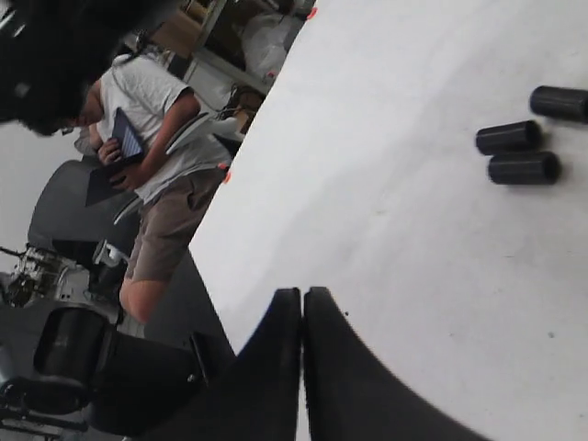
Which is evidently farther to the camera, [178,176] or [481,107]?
[178,176]

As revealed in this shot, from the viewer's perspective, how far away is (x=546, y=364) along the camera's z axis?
207 mm

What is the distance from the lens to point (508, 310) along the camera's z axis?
0.233 metres

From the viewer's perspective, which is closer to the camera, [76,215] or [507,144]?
[507,144]

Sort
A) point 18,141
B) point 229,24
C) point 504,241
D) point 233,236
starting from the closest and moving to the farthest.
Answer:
1. point 504,241
2. point 233,236
3. point 229,24
4. point 18,141

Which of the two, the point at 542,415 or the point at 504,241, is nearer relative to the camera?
the point at 542,415

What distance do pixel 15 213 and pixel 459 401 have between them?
2.800 metres

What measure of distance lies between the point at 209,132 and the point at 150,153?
0.189 meters

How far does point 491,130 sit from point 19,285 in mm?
2764

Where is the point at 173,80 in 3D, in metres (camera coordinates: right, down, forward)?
(-0.395, -0.353, 1.343)

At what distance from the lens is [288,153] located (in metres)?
0.554

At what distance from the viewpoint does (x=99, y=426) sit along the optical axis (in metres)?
0.440

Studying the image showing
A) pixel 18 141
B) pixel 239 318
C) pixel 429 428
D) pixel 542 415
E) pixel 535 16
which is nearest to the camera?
pixel 429 428

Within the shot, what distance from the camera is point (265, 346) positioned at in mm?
91

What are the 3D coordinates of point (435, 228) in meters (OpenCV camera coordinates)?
(0.086, 0.019, 0.300)

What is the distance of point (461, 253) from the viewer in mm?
273

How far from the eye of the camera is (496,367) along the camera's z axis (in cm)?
22.5

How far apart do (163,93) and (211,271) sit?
0.888m

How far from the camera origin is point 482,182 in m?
0.285

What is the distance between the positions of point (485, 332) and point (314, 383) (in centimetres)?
17.7

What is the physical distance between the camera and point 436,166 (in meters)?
0.325

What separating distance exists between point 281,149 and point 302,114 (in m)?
0.052

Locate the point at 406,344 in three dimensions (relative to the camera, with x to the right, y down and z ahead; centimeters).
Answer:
(6.1, 8.8, 27.6)
